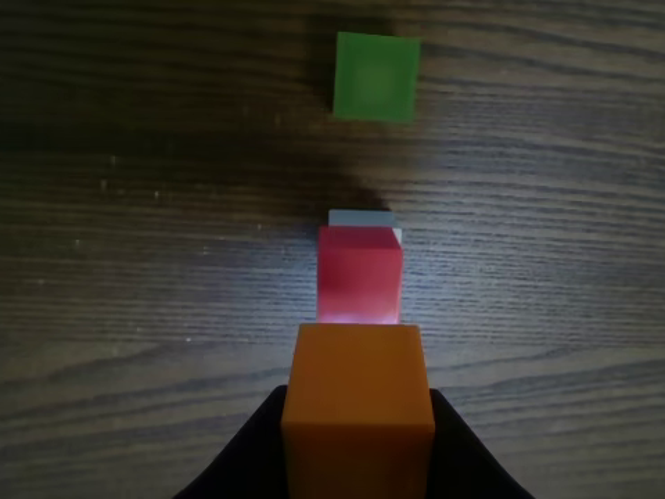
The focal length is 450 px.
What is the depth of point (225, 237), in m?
0.18
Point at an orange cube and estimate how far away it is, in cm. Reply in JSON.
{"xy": [358, 416], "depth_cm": 7.8}
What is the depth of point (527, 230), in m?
0.19
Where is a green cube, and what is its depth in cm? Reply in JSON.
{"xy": [377, 60], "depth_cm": 14.1}
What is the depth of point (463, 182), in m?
0.18
